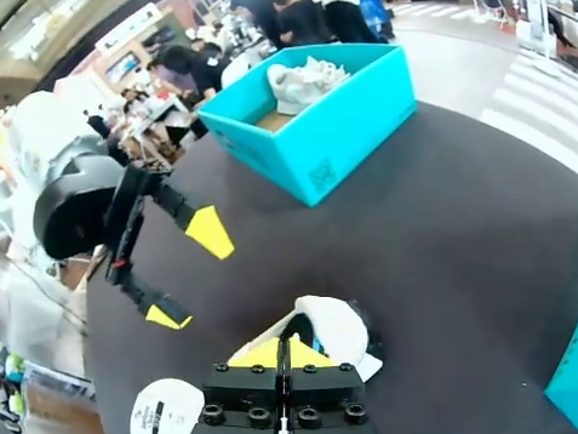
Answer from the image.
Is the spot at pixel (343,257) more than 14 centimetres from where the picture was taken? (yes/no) Yes
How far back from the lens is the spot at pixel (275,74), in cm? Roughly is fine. 54 centimetres
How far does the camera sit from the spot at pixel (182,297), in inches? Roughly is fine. 16 inches
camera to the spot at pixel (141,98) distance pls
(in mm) 2267 millimetres
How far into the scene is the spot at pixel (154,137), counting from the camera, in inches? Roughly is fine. 93 inches
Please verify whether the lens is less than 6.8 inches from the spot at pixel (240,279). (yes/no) No
